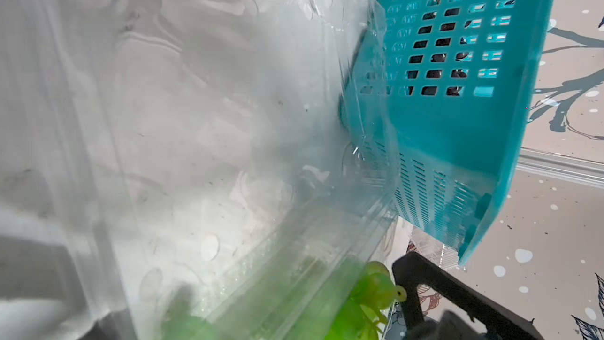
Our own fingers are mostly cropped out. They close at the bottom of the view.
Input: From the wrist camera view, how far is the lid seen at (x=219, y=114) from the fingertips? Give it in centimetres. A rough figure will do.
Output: 7 centimetres
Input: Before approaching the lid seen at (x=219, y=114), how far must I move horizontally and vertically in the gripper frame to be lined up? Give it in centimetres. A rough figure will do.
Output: left: 2 centimetres, then up: 4 centimetres
